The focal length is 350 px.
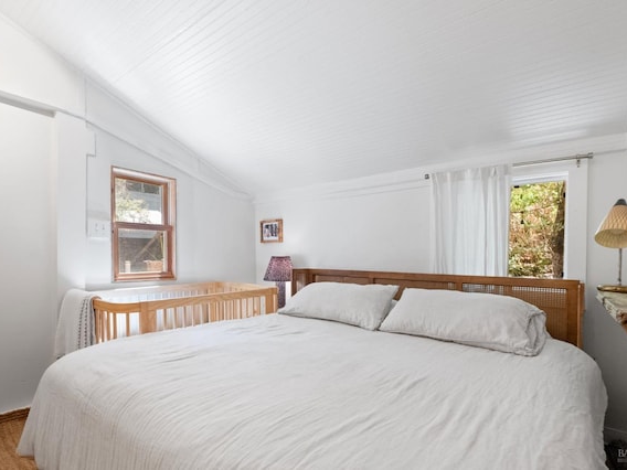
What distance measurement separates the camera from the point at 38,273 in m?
2.64

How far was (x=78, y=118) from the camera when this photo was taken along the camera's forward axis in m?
2.81

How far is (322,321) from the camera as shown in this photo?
2473mm

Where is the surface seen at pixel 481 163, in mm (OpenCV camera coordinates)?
(1254, -531, 2670)

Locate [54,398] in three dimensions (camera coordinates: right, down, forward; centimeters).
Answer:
(-107, 68, 143)

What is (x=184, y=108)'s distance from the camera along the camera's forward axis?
297 centimetres

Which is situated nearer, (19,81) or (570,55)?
(570,55)

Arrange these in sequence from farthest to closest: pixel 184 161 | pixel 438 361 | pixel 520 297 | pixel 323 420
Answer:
pixel 184 161, pixel 520 297, pixel 438 361, pixel 323 420

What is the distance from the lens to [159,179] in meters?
3.43

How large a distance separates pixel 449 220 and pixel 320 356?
1646 mm

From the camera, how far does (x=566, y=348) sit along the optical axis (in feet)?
6.02

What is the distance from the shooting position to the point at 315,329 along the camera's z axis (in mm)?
2233

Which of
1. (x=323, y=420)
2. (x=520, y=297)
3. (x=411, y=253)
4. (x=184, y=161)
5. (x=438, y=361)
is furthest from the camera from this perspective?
(x=184, y=161)

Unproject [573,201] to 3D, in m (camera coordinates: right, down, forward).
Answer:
(1.68, -0.22, 2.34)

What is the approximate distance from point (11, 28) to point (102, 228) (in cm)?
158

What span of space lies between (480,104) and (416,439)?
6.58 feet

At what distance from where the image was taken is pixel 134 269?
327cm

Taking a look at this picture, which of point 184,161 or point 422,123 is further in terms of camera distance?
point 184,161

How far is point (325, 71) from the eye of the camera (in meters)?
2.23

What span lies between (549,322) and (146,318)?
252cm

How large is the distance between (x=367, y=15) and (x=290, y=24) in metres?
0.43

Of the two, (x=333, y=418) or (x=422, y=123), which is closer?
(x=333, y=418)

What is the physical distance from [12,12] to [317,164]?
251cm
